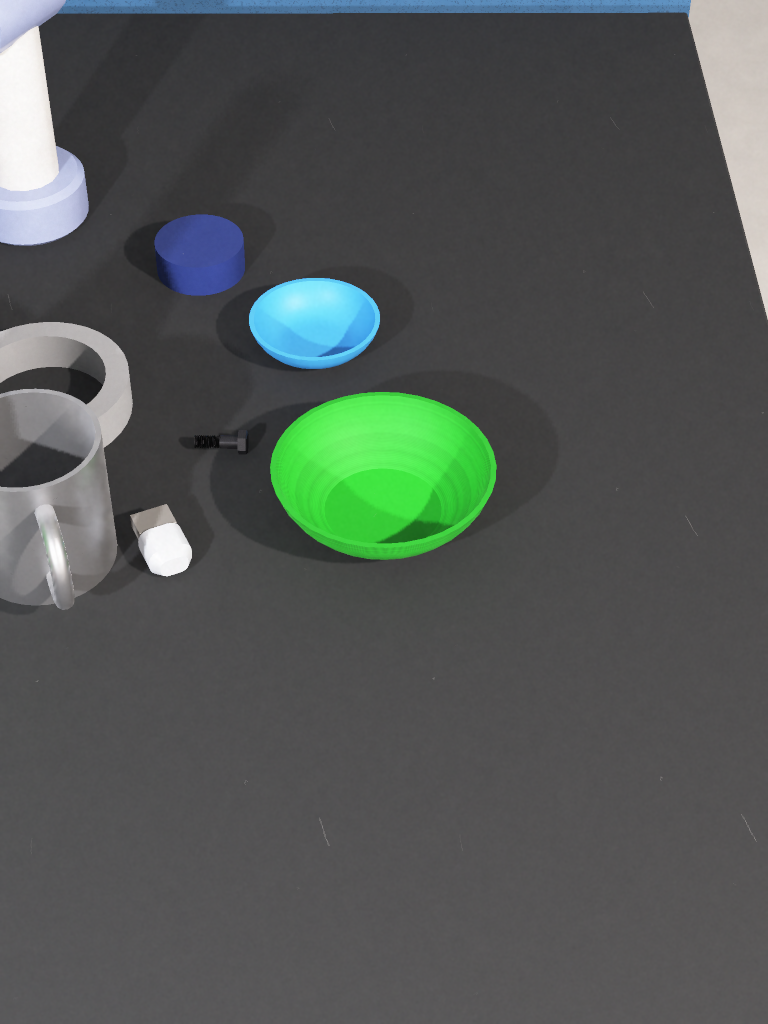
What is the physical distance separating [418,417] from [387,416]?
1.8 cm

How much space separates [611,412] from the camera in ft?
3.49

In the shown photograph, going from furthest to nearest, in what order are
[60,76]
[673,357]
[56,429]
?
1. [60,76]
2. [673,357]
3. [56,429]

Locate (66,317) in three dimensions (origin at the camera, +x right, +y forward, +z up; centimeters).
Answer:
(-19.9, 112.5, 12.2)

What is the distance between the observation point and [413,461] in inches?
40.23

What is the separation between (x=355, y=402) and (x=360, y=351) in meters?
0.07

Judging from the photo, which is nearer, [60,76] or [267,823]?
[267,823]

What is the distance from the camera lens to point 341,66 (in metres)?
1.34

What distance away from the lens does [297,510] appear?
3.210 ft

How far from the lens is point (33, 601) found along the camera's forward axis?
0.95 metres

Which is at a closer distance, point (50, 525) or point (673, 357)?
point (50, 525)

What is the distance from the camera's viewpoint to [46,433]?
38.07 inches

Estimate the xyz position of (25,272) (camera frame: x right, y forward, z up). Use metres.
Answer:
(-0.231, 1.157, 0.155)

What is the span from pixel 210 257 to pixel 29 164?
13.4 centimetres

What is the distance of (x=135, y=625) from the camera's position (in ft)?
3.10

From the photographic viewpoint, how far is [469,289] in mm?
1148

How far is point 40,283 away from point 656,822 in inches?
21.38
